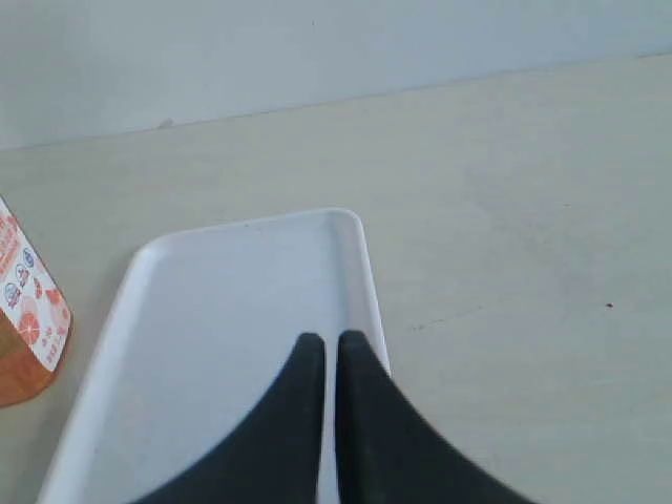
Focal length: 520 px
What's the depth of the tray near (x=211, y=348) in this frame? about 36.3 centimeters
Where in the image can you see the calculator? This photo doesn't show any calculator.
